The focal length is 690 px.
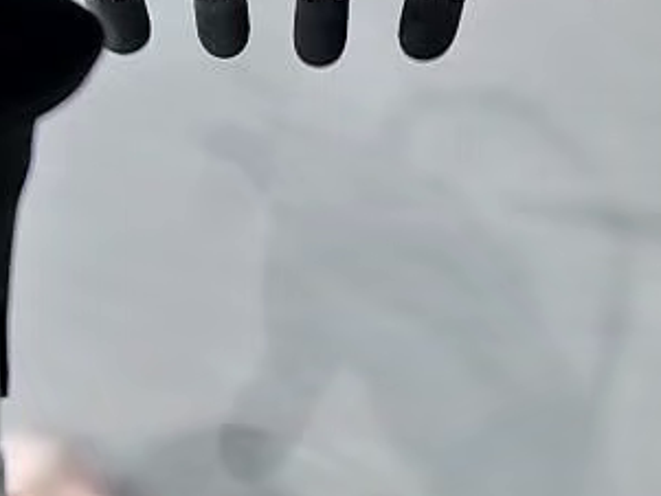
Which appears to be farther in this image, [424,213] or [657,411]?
[657,411]

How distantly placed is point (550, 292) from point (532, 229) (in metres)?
0.030

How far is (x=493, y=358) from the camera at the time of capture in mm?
299

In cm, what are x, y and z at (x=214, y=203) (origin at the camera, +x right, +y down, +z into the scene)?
(-3.9, -1.5, 22.5)

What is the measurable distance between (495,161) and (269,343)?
0.148 m

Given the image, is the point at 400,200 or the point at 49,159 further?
the point at 400,200

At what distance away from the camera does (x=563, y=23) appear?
37.2cm

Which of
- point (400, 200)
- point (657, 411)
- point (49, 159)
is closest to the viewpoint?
point (49, 159)

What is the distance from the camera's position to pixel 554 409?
0.319 meters

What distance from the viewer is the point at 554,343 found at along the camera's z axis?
1.069 feet

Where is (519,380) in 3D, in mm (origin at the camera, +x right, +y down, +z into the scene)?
(79, 56, 307)

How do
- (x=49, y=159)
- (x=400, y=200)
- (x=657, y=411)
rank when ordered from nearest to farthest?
(x=49, y=159)
(x=400, y=200)
(x=657, y=411)

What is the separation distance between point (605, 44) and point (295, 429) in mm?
287

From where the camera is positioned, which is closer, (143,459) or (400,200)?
(143,459)

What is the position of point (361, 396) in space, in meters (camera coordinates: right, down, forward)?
(0.010, 0.053, 0.252)

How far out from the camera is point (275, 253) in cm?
23.8

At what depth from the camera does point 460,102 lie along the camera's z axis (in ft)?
1.021

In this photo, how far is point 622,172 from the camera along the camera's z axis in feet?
1.264

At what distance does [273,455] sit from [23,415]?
0.265ft

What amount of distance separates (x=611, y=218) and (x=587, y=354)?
0.077 meters

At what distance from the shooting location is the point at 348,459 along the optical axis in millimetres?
244

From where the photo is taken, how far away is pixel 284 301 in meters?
0.237

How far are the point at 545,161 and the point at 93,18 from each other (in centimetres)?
30.9
